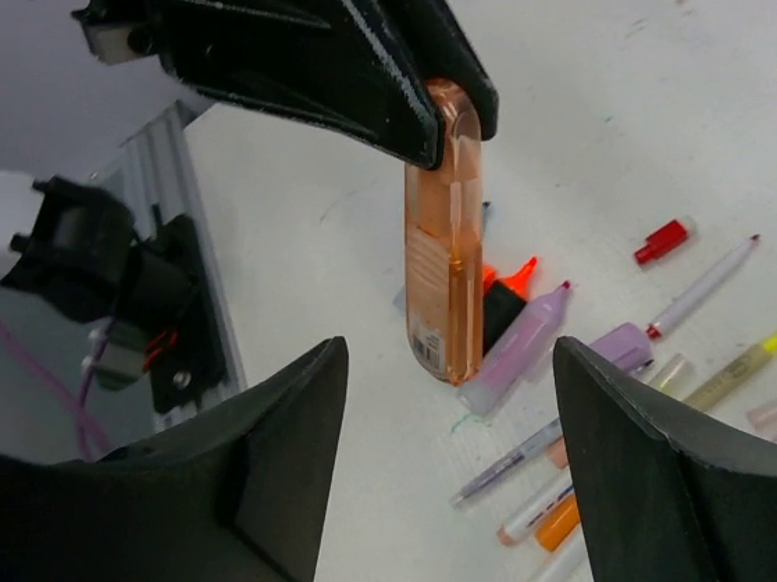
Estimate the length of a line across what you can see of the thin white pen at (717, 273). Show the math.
Real size ≈ 9.0 cm
Endpoints: (649, 336), (759, 237)
Apparent size = √((759 − 649)² + (336 − 237)²) = 148 px
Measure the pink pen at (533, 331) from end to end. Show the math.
Real size ≈ 9.9 cm
Endpoints: (470, 408), (569, 288)
Apparent size = √((569 − 470)² + (408 − 288)²) = 156 px
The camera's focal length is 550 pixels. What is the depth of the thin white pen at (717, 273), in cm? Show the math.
Depth = focal length × real size ÷ apparent size = 550 × 9.0 ÷ 148 = 33.4 cm
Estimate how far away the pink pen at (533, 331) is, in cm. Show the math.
Depth = focal length × real size ÷ apparent size = 550 × 9.9 ÷ 156 = 34.9 cm
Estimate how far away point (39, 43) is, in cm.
55.4
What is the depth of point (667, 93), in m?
0.39
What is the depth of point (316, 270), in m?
0.46
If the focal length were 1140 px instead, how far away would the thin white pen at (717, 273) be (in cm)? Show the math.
Depth = focal length × real size ÷ apparent size = 1140 × 9.0 ÷ 148 = 69.3 cm
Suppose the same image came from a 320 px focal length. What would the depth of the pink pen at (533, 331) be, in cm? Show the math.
Depth = focal length × real size ÷ apparent size = 320 × 9.9 ÷ 156 = 20.3 cm
